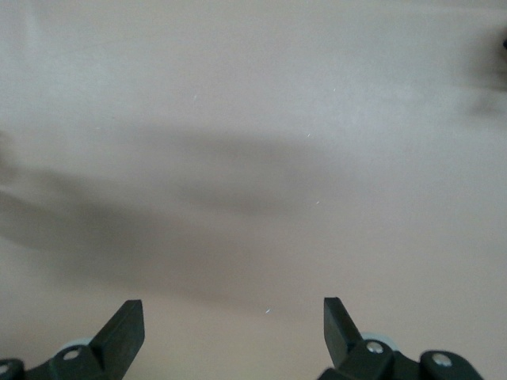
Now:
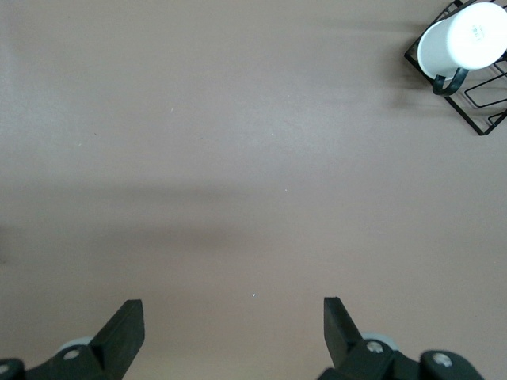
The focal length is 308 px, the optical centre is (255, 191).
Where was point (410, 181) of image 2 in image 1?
[480, 211]
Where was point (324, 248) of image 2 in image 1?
[355, 274]
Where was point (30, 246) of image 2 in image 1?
[50, 225]
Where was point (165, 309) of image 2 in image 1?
[174, 308]
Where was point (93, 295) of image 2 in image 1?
[105, 282]
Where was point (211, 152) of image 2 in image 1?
[236, 149]
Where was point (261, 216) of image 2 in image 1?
[284, 228]
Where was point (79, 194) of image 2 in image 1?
[96, 179]
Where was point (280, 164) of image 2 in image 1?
[314, 171]
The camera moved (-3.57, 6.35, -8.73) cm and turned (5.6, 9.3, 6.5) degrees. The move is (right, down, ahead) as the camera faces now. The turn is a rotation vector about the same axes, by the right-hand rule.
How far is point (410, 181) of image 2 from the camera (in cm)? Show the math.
In image 1: (480, 211)
Lens distortion: small
Corrected for the turn = (480, 211) rotated by (-5.6, -9.3, -6.5) degrees = (414, 217)
Parallax in y = 217 − 181 = 36 px
Pixels from centre = 217 − 191 = 26 px
Depth = (focal length × move down − pixels from centre × move ahead) ÷ parallax = (308 × 6.35 − 26 × (-8.73)) ÷ 36 = (1955.8 − (-226.98)) ÷ 36 = 2182.78 ÷ 36 = 60.6 cm
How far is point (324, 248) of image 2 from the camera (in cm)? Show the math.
In image 1: (355, 274)
Lens distortion: small
Corrected for the turn = (355, 274) rotated by (-5.6, -9.3, -6.5) degrees = (314, 294)
Parallax in y = 294 − 248 = 46 px
Pixels from centre = 294 − 191 = 103 px
Depth = (focal length × move down − pixels from centre × move ahead) ÷ parallax = (308 × 6.35 − 103 × (-8.73)) ÷ 46 = (1955.8 − (-899.19)) ÷ 46 = 2854.99 ÷ 46 = 62.1 cm
